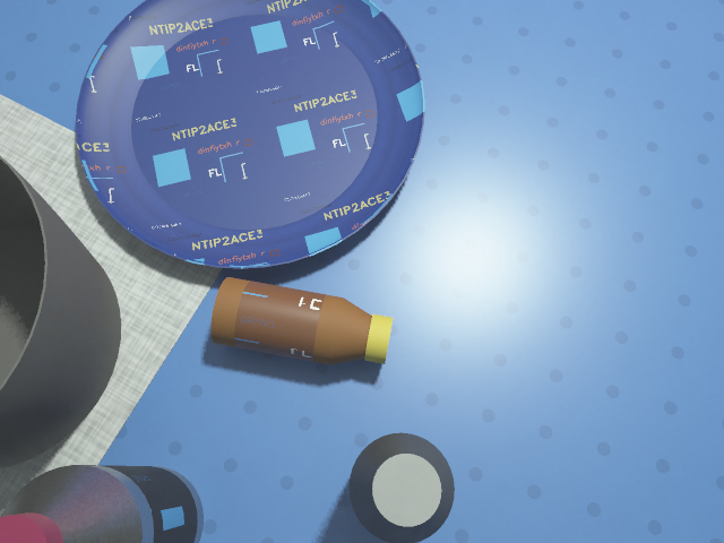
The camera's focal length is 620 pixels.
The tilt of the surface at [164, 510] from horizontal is 90°.
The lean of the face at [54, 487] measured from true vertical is 33°.
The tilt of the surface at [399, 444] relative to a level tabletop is 62°.
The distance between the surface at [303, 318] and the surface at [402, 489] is 5.3 inches.
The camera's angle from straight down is 18°.
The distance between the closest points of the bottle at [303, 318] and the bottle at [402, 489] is 1.8 inches.
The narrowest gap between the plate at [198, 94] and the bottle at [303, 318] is 0.3 inches.
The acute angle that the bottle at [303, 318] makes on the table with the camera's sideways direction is 11°.
